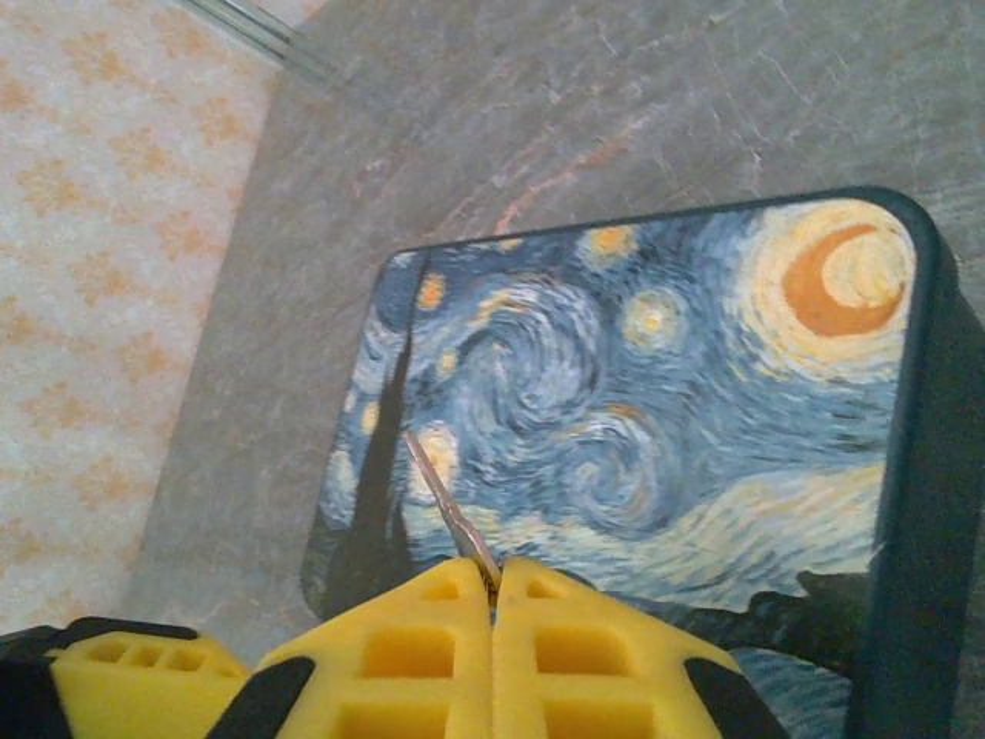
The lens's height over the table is 18 centimetres.
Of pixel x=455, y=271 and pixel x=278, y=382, pixel x=278, y=382 is lower.
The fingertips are 11 centimetres off the table.
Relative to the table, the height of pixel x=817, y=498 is 7 centimetres.
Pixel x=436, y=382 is 8 centimetres above the table.
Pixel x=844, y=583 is 7 centimetres above the table.
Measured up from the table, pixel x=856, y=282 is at 7 centimetres.
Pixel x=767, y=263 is 7 centimetres above the table.
